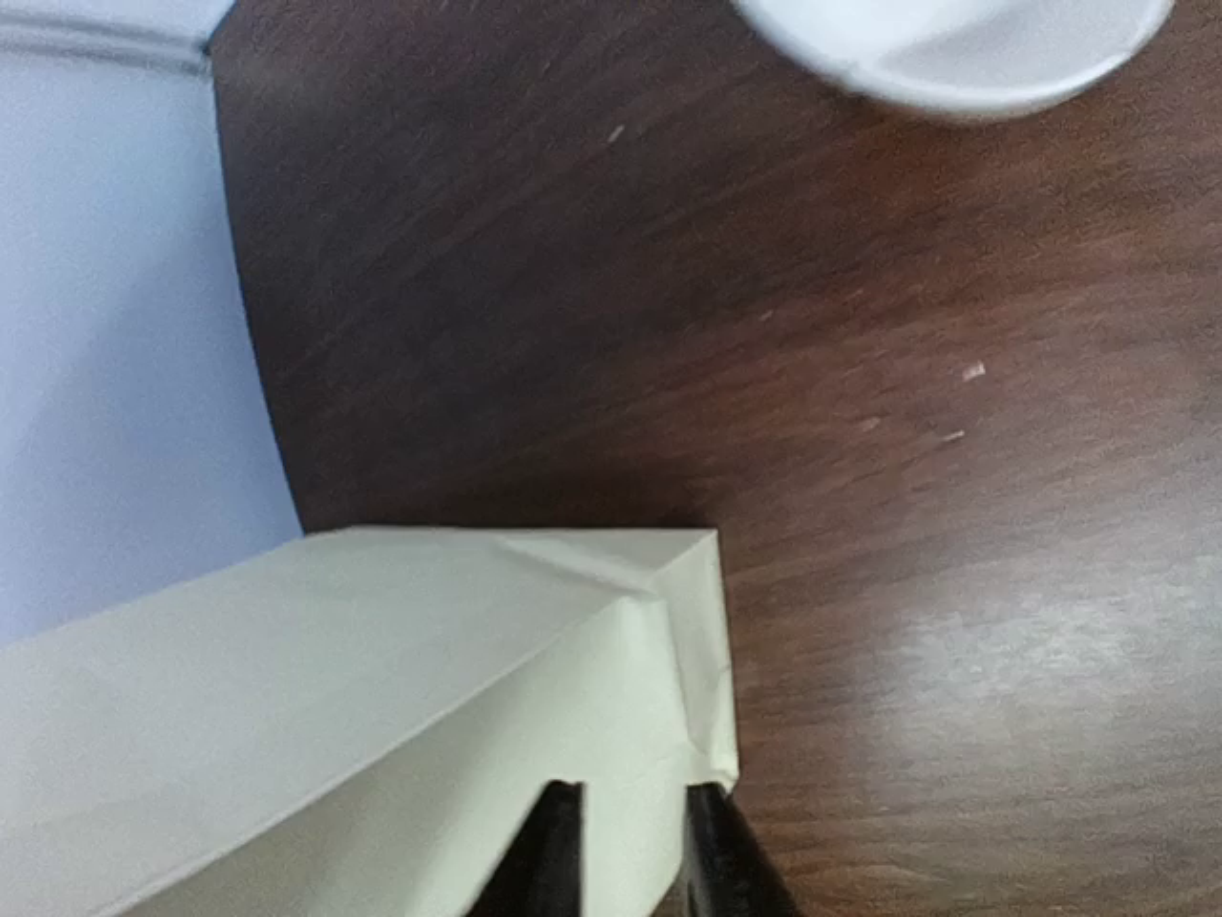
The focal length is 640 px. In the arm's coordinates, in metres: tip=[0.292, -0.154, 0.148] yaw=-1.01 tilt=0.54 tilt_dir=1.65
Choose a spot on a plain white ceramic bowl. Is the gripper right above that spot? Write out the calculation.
Plain white ceramic bowl: at (951, 58)
Going straight down, the gripper lands at: (826, 564)
Error right in the image ≈ 0.044 m
Error up in the image ≈ 0.165 m
Image right, in the arm's axes = (cos(yaw), sin(yaw)) = (cos(-1.01), sin(-1.01)) = (0.532, -0.847)
Image up, in the arm's axes = (-sin(yaw), cos(yaw)) = (0.847, 0.532)
Move = error right * image right + error up * image up = 0.044 * (0.532, -0.847) + 0.165 * (0.847, 0.532) = (0.163, 0.051) m
Target = tip + move = (0.292, -0.154) + (0.163, 0.051) = (0.455, -0.103) m
Distance to move = sqrt(0.163^2 + 0.051^2) = 0.171 m
Lined up (within 0.02 m)? 0.171 >= 0.02, so no
